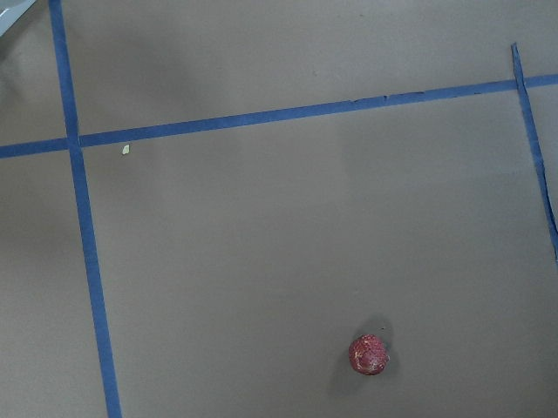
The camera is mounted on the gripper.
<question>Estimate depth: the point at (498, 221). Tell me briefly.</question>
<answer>About 14 inches.</answer>
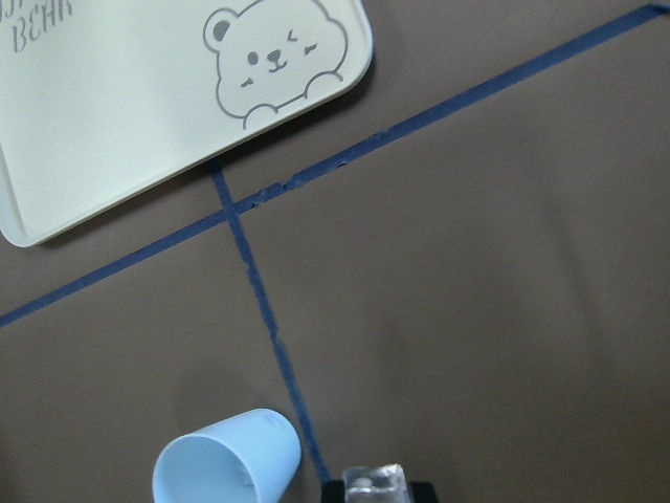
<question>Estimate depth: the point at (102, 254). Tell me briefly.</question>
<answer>About 17 inches.</answer>
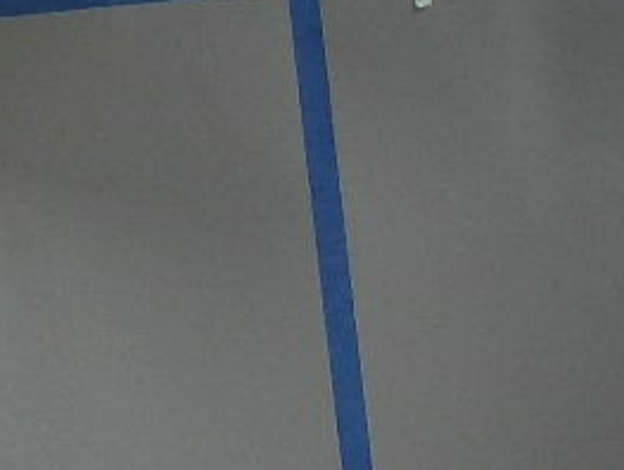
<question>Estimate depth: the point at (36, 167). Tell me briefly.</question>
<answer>About 14 inches.</answer>
